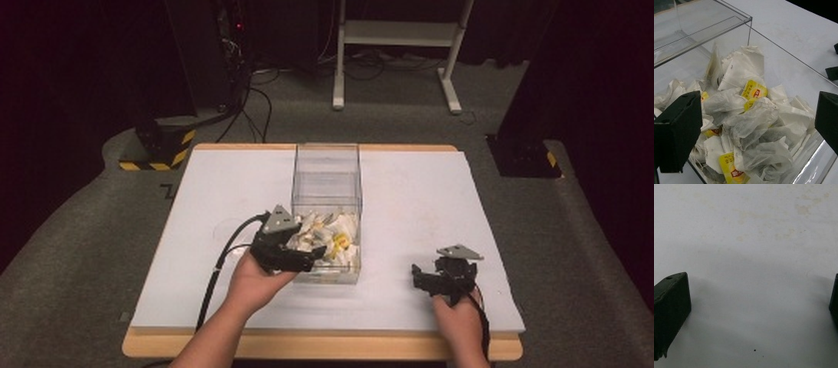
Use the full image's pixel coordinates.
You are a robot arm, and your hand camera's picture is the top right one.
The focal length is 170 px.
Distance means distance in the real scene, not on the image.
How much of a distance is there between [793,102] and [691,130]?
0.13 meters

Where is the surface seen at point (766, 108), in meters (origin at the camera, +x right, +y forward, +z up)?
(0.019, 0.156, -0.015)

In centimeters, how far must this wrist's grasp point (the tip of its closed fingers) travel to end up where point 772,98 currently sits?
9.6

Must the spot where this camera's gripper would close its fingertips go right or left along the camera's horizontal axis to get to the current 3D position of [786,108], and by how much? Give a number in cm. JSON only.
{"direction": "right", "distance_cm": 3.3}

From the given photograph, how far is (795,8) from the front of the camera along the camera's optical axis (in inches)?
18.13

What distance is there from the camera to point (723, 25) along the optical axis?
0.18 m

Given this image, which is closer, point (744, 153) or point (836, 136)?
point (836, 136)

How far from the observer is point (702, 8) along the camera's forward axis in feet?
0.81

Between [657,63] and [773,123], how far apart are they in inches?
4.85

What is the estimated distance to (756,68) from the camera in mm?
212

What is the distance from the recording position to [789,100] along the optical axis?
0.634 ft

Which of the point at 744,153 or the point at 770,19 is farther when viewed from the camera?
the point at 770,19

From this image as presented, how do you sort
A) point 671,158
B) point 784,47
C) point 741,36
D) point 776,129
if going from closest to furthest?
point 671,158 → point 776,129 → point 741,36 → point 784,47

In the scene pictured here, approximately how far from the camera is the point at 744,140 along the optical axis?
0.16m

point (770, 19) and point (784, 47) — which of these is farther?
point (770, 19)

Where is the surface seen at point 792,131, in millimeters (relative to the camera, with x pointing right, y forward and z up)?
(45, 163, -39)

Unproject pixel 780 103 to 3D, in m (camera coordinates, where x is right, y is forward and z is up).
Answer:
(0.038, 0.184, -0.012)

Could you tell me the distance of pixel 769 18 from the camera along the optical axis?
41.4cm

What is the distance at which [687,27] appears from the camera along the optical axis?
0.31 metres

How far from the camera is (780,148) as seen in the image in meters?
0.15

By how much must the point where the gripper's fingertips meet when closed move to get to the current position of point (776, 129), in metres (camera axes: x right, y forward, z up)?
(0.022, 0.055, -0.031)

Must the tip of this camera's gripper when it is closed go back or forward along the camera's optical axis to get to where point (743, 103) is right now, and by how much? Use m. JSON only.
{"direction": "forward", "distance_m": 0.066}

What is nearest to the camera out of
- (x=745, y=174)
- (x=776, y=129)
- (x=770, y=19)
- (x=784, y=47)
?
(x=745, y=174)

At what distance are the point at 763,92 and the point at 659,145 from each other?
6.08 inches

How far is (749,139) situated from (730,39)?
0.370 feet

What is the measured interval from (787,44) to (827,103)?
0.956 ft
